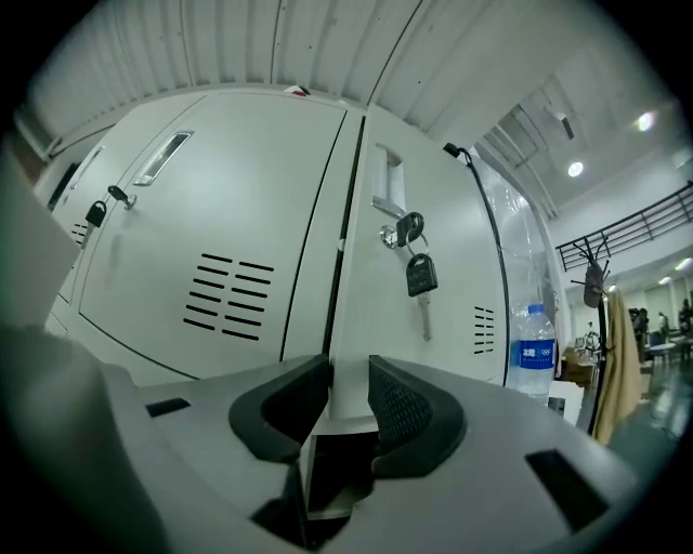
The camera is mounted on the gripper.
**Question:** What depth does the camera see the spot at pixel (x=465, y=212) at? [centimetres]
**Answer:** 21

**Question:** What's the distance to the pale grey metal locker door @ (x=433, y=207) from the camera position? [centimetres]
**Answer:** 18

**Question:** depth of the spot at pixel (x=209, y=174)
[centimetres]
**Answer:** 13

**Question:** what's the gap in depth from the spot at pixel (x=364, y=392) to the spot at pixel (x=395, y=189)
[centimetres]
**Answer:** 5

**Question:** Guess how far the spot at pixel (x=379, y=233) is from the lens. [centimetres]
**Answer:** 14

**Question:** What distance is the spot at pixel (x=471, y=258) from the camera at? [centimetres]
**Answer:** 19

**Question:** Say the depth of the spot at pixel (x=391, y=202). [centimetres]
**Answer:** 15

